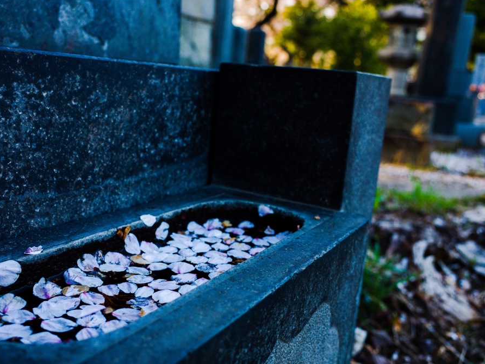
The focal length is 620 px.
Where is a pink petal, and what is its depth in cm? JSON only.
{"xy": [42, 338], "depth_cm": 21.9}
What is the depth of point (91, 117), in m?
0.29
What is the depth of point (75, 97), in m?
0.29
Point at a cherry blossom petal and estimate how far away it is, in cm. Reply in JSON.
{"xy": [8, 332], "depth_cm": 22.1}
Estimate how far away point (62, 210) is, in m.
0.29
